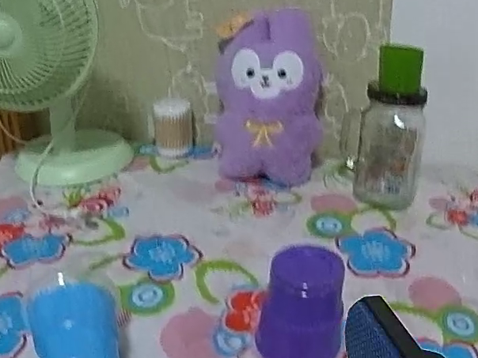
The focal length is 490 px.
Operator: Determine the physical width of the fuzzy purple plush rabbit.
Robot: That'd be about 12.4 centimeters.
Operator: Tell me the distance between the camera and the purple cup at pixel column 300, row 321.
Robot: About 31.4 centimeters from the camera.
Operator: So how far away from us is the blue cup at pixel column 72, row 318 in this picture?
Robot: It's 31.6 centimeters away.
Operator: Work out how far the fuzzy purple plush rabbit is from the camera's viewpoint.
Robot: I'd estimate 59.2 centimeters.
